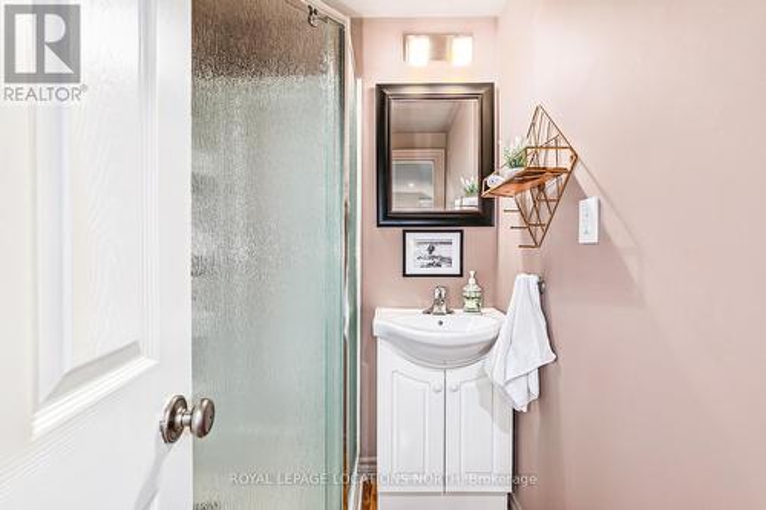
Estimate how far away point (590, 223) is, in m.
1.180
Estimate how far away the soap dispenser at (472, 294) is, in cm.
227.8
